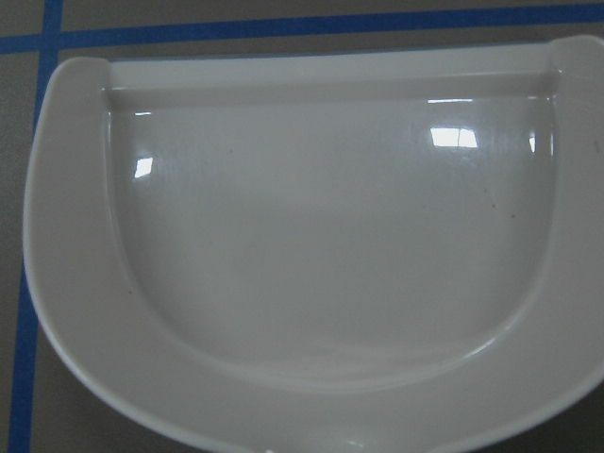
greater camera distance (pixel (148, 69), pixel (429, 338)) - pixel (148, 69)
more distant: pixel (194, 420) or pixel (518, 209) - pixel (518, 209)
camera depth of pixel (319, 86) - 21 cm
